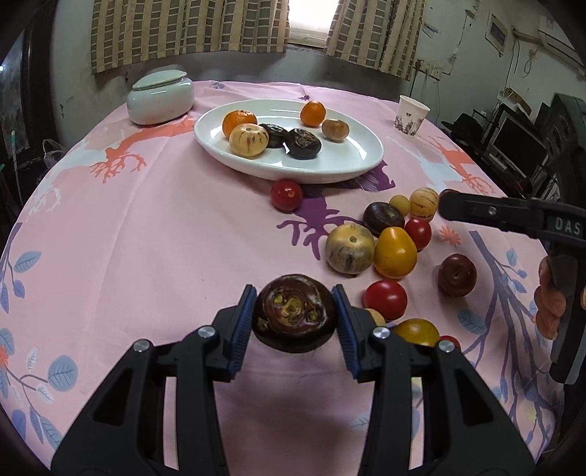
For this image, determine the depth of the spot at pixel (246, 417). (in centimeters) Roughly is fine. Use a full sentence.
The spot at pixel (246, 417) appears at a camera distance of 9 centimeters.

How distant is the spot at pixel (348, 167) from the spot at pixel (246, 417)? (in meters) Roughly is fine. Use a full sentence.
The 3D distance between the spot at pixel (246, 417) and the spot at pixel (348, 167) comes to 0.27 meters.

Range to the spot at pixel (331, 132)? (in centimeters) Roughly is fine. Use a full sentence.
The spot at pixel (331, 132) appears at a camera distance of 30 centimeters.

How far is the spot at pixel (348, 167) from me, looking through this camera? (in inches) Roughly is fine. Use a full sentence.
The camera sees the spot at pixel (348, 167) at a depth of 11 inches.

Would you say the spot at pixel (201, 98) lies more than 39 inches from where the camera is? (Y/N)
N

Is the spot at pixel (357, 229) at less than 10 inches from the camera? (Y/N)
Y

